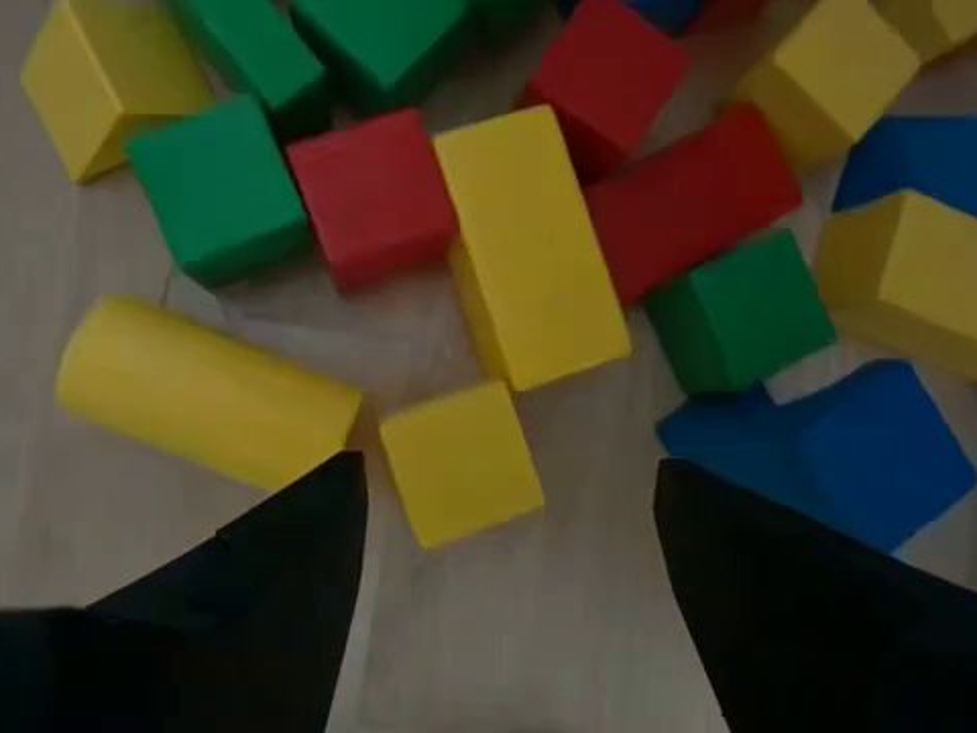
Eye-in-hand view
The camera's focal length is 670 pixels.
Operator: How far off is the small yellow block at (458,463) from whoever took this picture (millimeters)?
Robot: About 144 millimeters.
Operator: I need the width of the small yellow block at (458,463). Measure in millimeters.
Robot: Looks like 30 millimeters.
